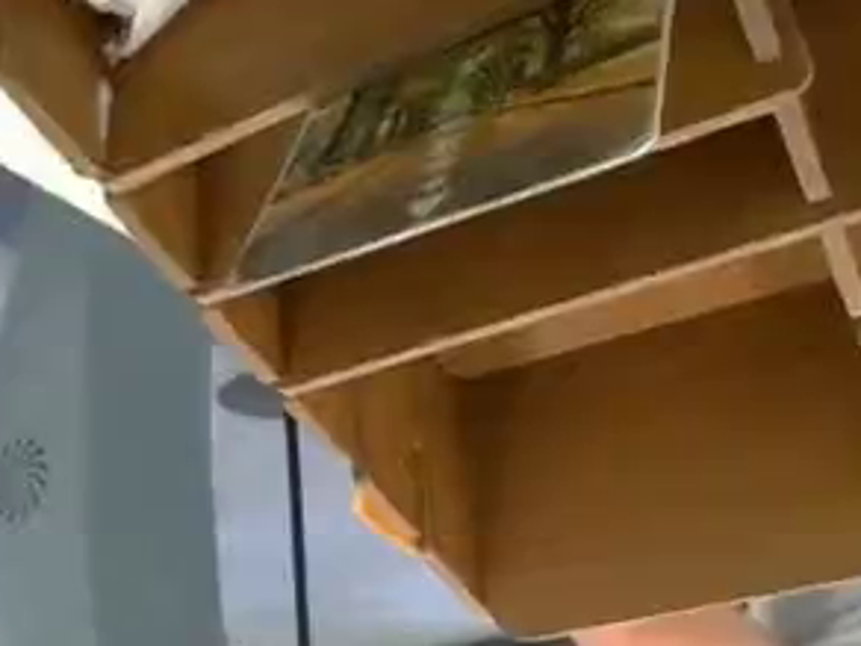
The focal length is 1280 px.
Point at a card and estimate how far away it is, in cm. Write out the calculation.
Position in the image: (479, 119)
Edges: (258, 211), (675, 44)
Apparent size = sqrt((675 - 258)^2 + (211 - 44)^2) = 449 px
Physical size: about 5.5 cm
Distance from the camera = focal length * physical size / apparent size = 1280 * 5.5 / 449 = 15.7 cm
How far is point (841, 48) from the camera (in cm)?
19.1
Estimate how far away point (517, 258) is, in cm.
21.3
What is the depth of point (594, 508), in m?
0.27
